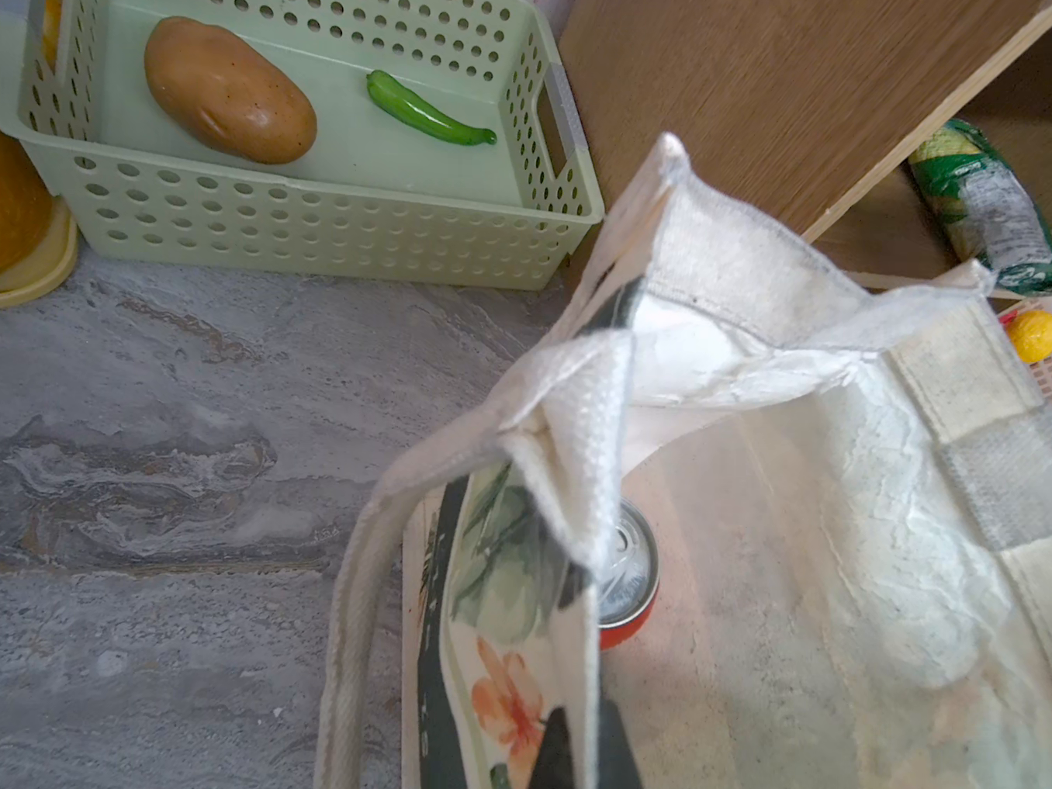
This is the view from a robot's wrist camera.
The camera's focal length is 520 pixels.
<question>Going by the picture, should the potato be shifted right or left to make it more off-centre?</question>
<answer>Left.</answer>
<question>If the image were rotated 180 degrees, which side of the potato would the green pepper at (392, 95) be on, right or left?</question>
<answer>Left.</answer>
